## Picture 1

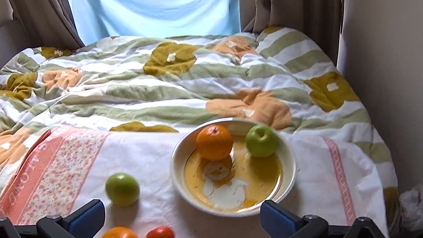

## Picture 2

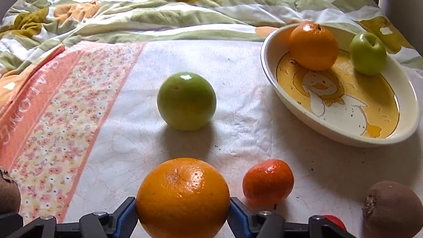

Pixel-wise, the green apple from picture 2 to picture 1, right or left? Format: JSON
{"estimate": "left"}
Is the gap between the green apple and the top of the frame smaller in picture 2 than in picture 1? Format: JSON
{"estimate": "yes"}
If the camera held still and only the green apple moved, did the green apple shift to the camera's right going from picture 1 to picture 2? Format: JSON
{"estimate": "yes"}
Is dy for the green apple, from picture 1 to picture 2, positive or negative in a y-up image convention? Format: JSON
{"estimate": "positive"}
